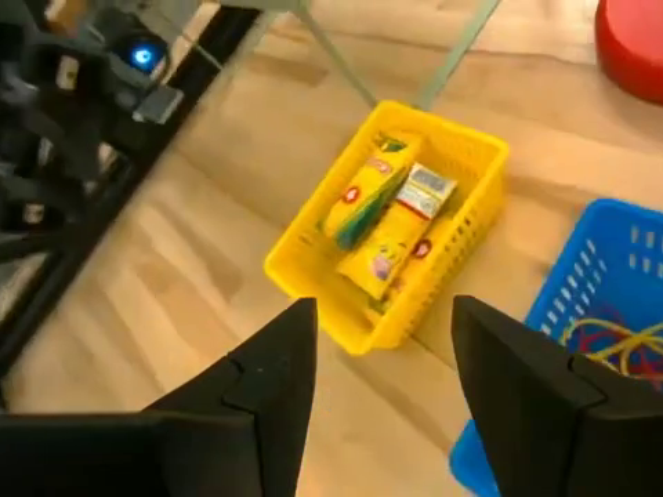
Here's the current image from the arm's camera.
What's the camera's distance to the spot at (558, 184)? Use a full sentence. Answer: In camera coordinates, the spot at (558, 184) has a depth of 289 mm.
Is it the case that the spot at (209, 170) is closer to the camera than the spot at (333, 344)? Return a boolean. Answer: False
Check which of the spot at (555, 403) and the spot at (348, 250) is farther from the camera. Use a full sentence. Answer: In terms of distance to the camera, between the spot at (555, 403) and the spot at (348, 250) the larger belongs to the spot at (348, 250).
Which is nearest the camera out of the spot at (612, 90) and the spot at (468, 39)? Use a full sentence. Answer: Comparing the spot at (612, 90) and the spot at (468, 39), the smaller distance from the camera belongs to the spot at (612, 90).
